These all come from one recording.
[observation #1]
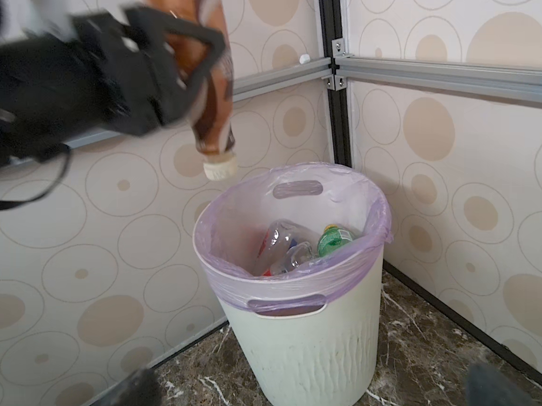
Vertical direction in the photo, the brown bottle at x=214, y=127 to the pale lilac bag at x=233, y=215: down.
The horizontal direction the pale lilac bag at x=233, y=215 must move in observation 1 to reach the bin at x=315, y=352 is right.
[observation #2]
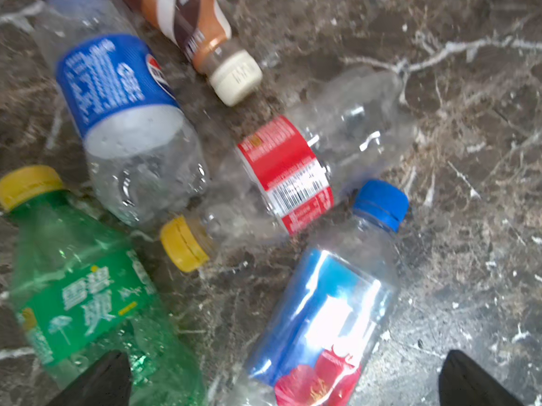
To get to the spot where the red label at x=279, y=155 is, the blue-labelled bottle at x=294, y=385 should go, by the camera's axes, 0.3 in left, 4.4 in up and 0.0 in forward.
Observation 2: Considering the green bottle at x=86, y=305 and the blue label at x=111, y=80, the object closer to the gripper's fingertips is the green bottle.
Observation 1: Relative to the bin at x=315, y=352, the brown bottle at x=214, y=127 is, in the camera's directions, 3.5 in left, 9.4 in up and 4.8 in back.
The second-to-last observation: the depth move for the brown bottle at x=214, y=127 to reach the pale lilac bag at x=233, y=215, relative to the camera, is farther
